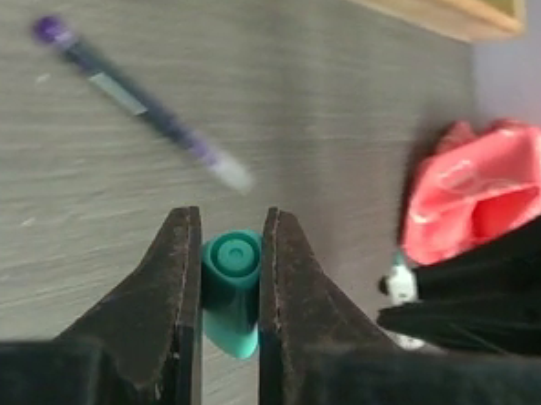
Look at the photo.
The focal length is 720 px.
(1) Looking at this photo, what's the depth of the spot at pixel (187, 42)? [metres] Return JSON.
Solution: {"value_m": 0.333}
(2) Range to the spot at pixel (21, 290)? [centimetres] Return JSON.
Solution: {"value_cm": 25.0}
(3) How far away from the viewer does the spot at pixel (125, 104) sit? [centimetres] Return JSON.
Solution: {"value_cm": 29.6}
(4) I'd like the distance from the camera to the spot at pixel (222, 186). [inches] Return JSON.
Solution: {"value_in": 14.1}
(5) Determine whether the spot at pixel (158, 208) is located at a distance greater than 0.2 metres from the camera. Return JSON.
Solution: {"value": true}
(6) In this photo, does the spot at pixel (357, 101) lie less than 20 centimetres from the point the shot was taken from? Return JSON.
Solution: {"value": false}
